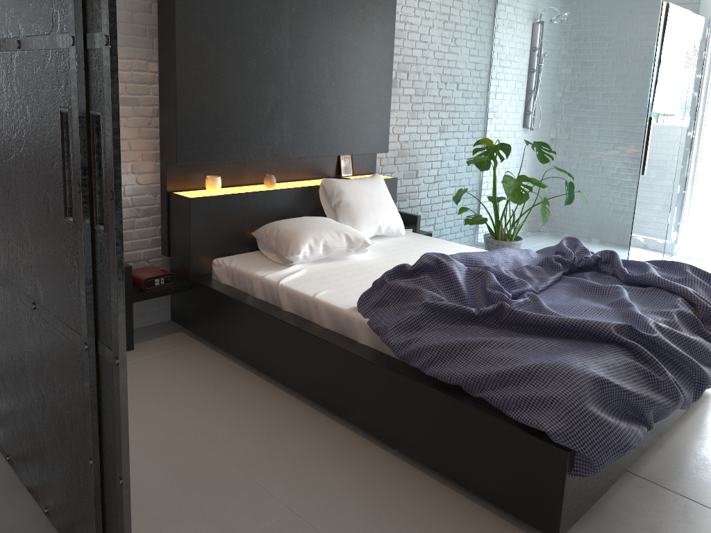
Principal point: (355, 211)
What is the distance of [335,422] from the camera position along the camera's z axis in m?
2.55

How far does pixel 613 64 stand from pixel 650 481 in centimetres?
339

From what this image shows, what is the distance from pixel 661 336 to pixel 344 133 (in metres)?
2.43

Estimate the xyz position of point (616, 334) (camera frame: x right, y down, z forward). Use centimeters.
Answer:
(90, 42, 212)

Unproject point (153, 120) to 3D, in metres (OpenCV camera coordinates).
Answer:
(-1.09, -0.49, 3.30)

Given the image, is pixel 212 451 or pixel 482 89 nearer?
pixel 212 451

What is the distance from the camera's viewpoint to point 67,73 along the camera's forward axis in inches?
56.5

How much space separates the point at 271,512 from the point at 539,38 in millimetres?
4360

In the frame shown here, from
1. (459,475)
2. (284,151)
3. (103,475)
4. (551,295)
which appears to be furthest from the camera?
(284,151)

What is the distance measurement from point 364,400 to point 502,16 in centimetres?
402

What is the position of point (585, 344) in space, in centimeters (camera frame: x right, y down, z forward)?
(81, 47, 215)

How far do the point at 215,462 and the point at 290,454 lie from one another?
0.28m

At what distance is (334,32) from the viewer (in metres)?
3.86

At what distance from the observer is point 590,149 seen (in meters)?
4.92

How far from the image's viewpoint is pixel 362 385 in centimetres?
242

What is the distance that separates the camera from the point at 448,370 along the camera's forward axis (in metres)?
2.16

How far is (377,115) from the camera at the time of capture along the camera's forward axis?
427cm

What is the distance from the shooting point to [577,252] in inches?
120

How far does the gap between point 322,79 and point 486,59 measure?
84.2 inches

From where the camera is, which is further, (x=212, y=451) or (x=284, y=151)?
(x=284, y=151)

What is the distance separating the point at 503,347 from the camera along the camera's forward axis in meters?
2.16

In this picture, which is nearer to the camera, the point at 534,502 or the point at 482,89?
the point at 534,502

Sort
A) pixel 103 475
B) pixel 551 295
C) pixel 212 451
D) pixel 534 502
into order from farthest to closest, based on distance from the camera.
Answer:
pixel 551 295 > pixel 212 451 > pixel 534 502 > pixel 103 475
